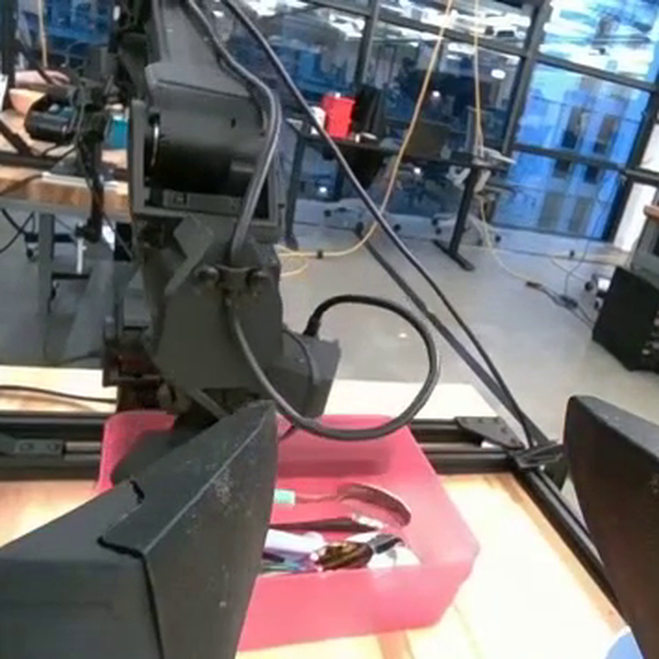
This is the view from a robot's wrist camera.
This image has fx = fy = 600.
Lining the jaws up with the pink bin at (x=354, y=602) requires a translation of 1.1 in to the left and 9.9 in down.
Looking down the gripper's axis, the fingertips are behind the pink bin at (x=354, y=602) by 8.2 in.
